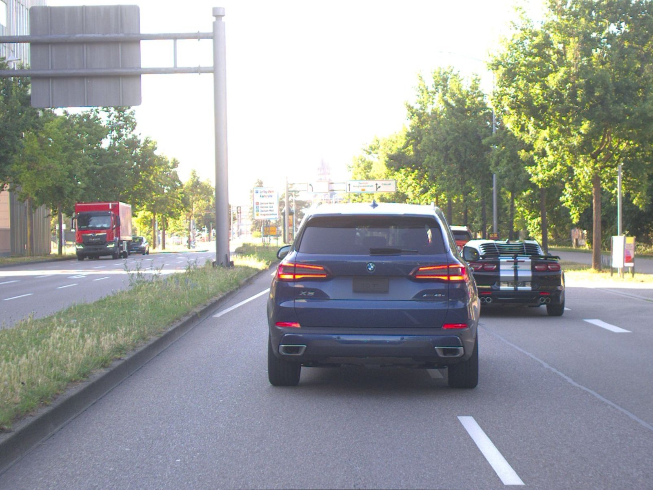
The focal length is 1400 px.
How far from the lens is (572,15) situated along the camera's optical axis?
43.4m

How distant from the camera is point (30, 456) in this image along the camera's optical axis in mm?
9002

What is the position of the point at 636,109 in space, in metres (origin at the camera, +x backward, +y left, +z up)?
(-41.15, -9.13, 3.97)

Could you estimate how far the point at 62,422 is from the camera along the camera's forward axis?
10.2 meters

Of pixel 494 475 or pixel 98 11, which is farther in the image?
pixel 98 11

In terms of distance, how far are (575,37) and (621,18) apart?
151cm

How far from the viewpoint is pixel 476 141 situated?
233 ft

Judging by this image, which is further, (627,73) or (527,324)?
(627,73)

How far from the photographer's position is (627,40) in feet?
137

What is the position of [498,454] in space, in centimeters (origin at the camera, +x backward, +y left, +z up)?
(-939, -116, -140)

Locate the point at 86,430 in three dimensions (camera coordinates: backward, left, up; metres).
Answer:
(-10.44, 1.79, -1.37)

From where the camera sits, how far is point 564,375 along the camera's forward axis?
1466cm

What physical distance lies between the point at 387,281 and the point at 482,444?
2.34 meters

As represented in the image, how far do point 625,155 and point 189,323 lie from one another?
92.7ft

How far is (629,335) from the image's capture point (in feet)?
67.0

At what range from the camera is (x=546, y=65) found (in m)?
43.2

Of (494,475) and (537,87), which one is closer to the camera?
(494,475)

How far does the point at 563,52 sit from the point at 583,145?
11.4 feet

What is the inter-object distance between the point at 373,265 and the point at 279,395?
1.78 m

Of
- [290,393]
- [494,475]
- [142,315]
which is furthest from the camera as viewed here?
[142,315]

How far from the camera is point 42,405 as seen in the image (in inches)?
396

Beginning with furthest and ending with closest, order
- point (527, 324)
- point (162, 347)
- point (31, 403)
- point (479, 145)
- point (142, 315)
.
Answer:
point (479, 145), point (527, 324), point (142, 315), point (162, 347), point (31, 403)

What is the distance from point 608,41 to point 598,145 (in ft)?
10.9
